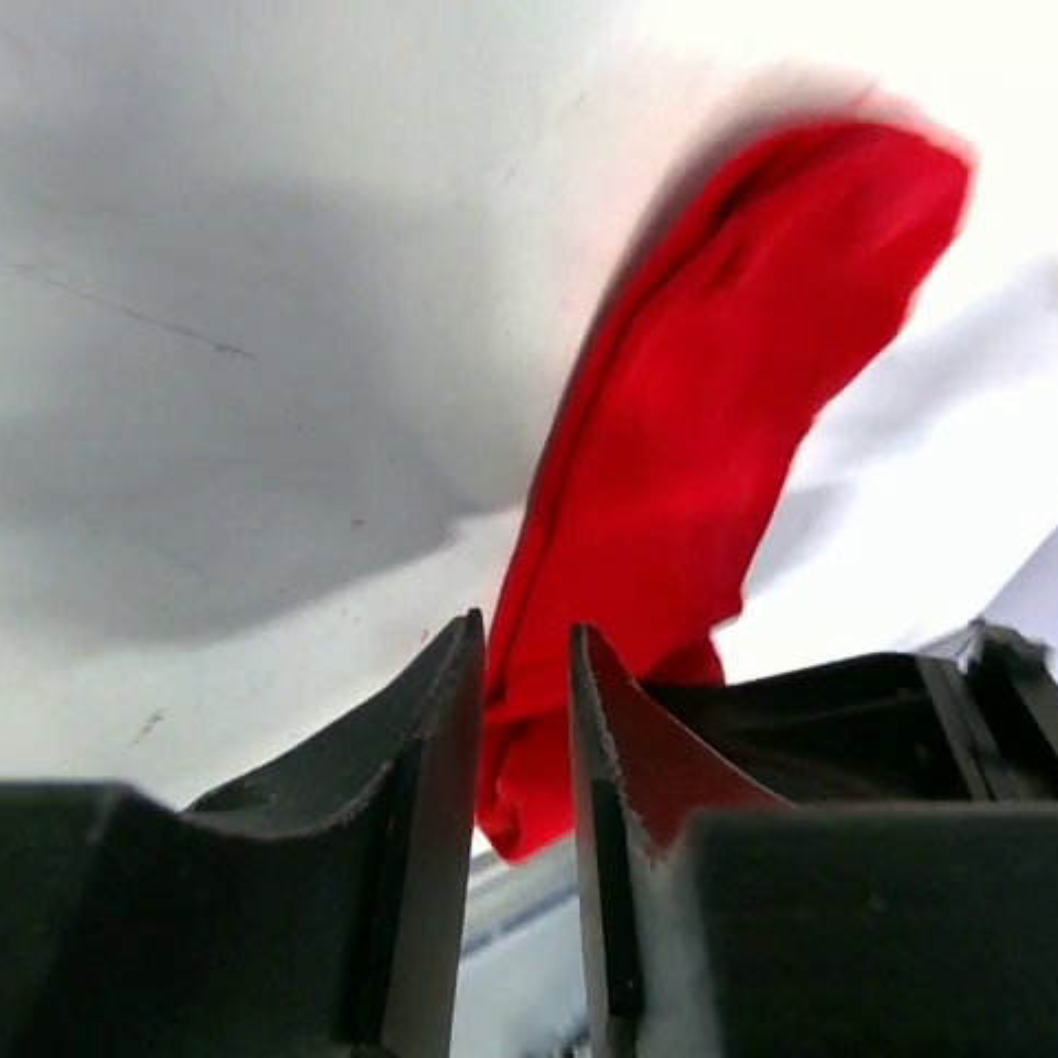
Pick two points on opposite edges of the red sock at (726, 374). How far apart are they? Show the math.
Physical size: about 17.5 cm
Edges: (487, 835), (858, 121)
Size in pixels = sqrt((858 - 487)^2 + (835 - 121)^2) = 805 px
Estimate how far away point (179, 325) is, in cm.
10.5
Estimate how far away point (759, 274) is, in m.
0.156
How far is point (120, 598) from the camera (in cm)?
12.7
